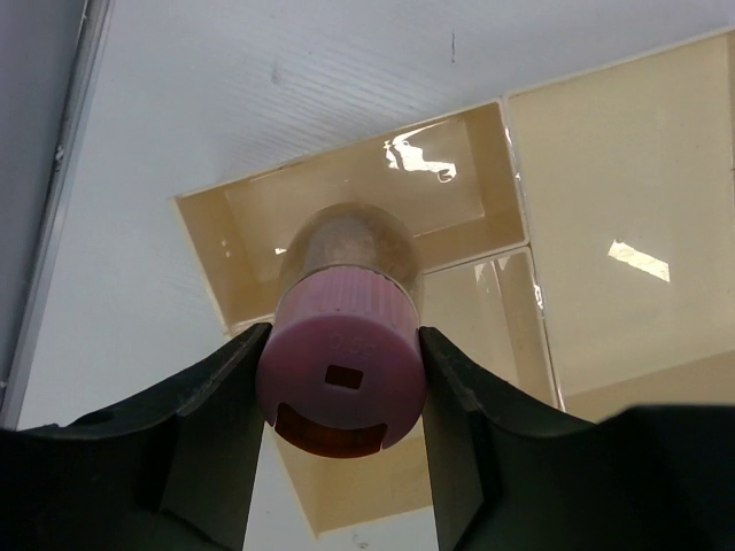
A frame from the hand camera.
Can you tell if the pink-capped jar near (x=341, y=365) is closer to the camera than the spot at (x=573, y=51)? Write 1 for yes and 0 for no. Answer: 1
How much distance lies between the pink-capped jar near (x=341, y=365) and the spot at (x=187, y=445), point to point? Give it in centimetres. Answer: About 4.6 cm.
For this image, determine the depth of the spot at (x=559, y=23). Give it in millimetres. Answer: About 262 mm.
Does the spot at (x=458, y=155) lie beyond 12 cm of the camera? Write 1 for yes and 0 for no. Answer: 1
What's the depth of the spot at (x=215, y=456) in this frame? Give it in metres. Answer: About 0.093 m.
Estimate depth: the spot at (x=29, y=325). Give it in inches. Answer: About 12.6 in.
